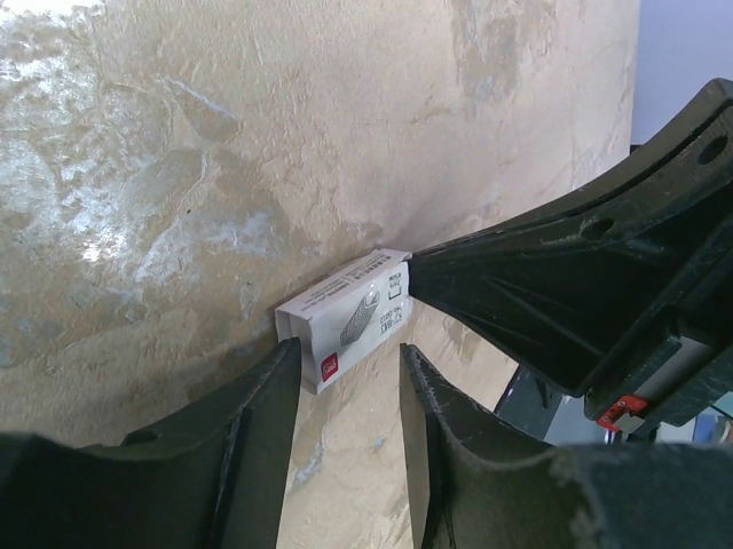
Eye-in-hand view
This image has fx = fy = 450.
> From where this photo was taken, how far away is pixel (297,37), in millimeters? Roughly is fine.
About 138 millimeters.
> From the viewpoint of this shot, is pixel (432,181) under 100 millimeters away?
No.
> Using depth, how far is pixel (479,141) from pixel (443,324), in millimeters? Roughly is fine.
~103 millimeters
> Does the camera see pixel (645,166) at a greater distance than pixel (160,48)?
Yes.
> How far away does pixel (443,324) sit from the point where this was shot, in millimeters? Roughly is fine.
The depth is 250 millimeters.
